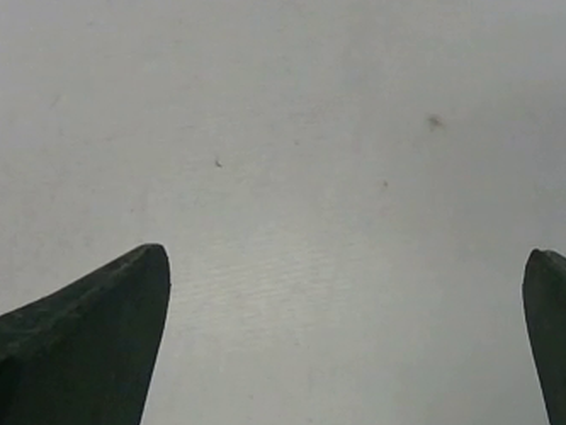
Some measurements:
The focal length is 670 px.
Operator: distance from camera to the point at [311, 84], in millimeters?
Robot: 436 mm
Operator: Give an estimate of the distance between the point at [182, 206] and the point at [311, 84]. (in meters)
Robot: 0.12 m
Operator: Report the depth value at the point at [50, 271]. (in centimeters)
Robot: 46 cm
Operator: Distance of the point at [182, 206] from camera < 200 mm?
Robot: Nope
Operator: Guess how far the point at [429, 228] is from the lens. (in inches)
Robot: 16 in
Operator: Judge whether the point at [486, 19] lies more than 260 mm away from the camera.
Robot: Yep
